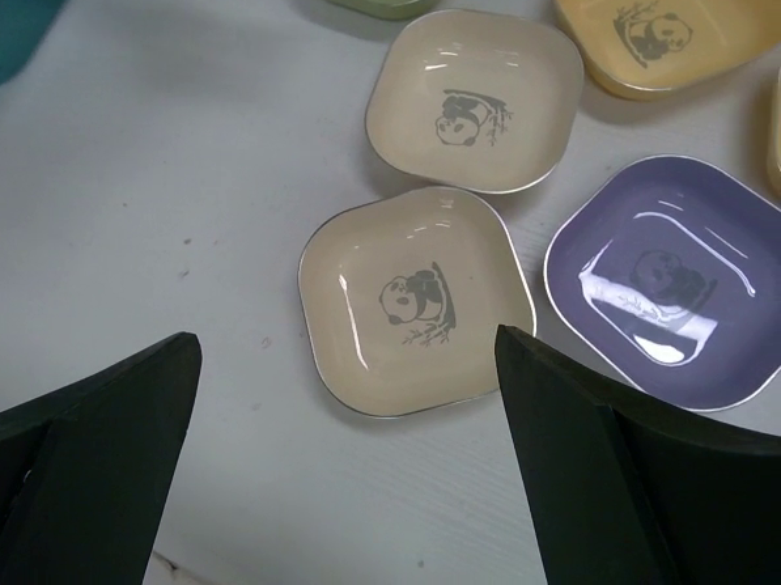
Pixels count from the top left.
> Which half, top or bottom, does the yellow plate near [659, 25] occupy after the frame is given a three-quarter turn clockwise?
top
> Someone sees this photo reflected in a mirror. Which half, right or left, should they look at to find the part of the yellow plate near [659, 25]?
left
